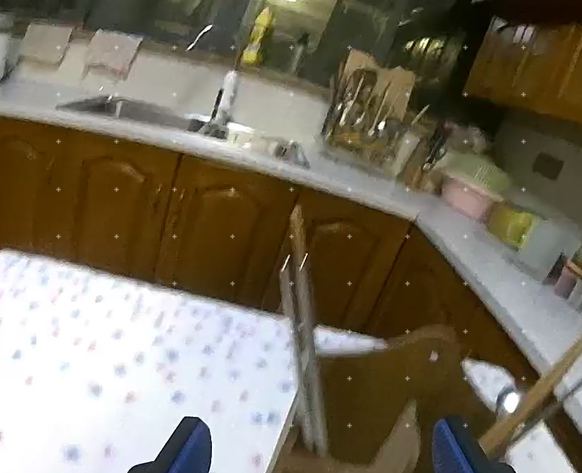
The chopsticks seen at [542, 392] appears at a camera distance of 0.23 m.
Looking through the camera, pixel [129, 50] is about 1.51 m away.
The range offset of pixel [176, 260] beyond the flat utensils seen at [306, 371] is 1.09 m.
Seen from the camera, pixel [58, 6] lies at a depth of 1.56 m.
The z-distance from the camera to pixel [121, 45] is 1.50 m.
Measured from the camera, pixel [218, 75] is 1.60 m away.
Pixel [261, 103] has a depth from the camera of 1.64 m.
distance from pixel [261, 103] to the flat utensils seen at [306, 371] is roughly 1.56 m
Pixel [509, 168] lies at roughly 1.73 m from the camera.
